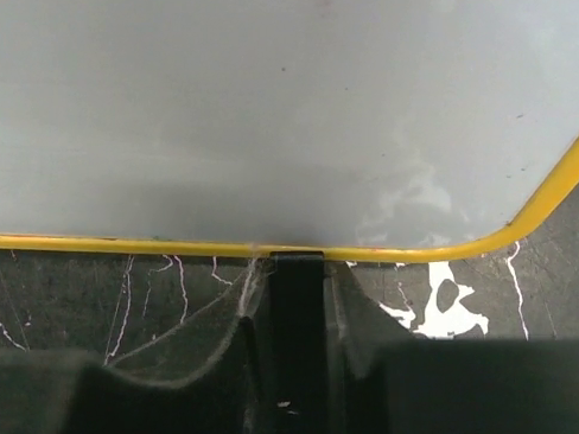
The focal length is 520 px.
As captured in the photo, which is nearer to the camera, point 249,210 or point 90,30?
point 90,30

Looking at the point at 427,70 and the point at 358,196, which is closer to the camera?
the point at 427,70

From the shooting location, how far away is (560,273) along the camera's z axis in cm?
15.2

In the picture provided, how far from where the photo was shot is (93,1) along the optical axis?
0.07m

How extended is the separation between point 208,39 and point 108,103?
24 mm

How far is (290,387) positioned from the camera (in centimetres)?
15.0

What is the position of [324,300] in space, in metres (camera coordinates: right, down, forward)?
(0.010, 0.024, 0.146)

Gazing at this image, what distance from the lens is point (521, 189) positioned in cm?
10.5

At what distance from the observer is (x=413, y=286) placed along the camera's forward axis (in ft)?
0.50

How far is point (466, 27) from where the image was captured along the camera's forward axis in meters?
0.07

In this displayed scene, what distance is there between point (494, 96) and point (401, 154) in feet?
0.07

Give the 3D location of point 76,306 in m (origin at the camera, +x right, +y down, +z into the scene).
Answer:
(-0.062, 0.026, 0.156)

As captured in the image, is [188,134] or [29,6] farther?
[188,134]

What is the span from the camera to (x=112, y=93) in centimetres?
8.7

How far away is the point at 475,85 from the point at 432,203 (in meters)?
0.04

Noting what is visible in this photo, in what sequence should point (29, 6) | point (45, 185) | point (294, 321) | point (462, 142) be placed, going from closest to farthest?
point (29, 6), point (462, 142), point (45, 185), point (294, 321)

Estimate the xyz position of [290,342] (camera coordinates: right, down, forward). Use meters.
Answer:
(0.000, 0.036, 0.151)

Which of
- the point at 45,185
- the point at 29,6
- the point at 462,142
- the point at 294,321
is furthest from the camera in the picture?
the point at 294,321

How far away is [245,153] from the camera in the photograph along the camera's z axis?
100 millimetres

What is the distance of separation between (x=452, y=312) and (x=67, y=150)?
112 mm

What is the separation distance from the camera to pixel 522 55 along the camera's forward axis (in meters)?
0.07

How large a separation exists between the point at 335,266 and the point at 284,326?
23 mm

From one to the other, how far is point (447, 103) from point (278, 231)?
0.06 metres
